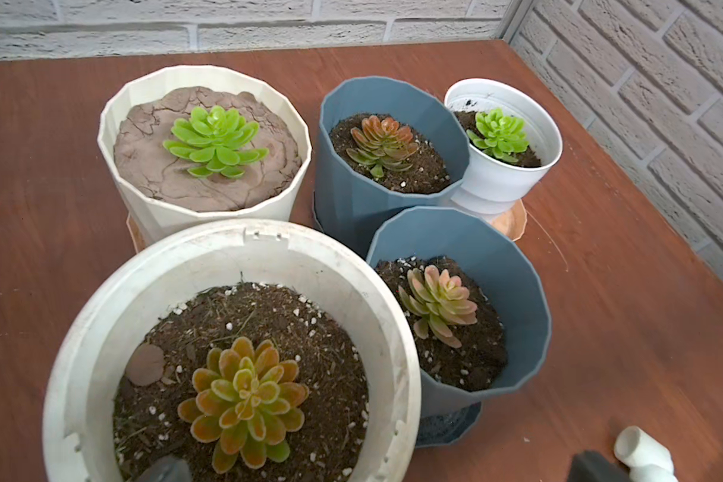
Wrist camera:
[INFO] the orange-green rosette succulent near column 244, row 405 L/R of the jaws: left
[INFO] the wide round white plastic pot near column 91, row 343 L/R of the jaws: left
[INFO] the wide round white plastic pot near column 91, row 343 approach depth from the gripper tips: 0.082 metres
[INFO] the orange-green rosette succulent near column 244, row 405 depth along approach from the fingertips: 0.085 metres
